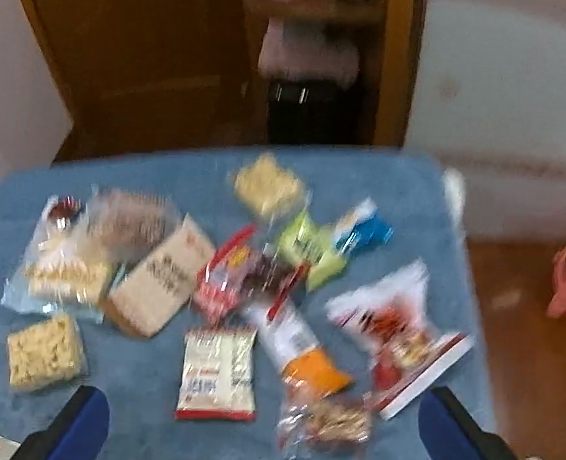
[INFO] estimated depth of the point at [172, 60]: 57 inches
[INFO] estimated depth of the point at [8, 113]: 47 inches
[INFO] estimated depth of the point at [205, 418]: 12 inches
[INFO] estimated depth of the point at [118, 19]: 50 inches
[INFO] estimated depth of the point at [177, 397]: 13 inches
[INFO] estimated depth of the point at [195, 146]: 62 inches
